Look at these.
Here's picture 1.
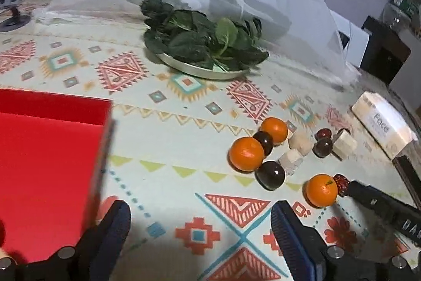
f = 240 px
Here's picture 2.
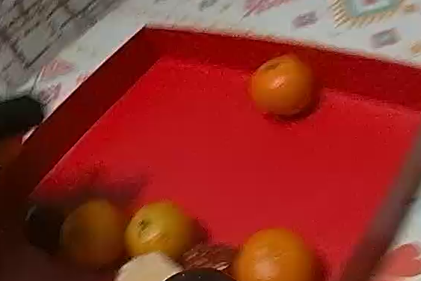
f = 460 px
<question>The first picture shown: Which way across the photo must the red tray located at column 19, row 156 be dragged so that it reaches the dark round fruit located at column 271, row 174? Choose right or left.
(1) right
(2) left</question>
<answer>(1) right</answer>
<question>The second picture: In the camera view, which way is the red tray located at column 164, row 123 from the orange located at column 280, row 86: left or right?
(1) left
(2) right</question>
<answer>(1) left</answer>
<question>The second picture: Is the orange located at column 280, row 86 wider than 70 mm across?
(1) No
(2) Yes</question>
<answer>(1) No</answer>
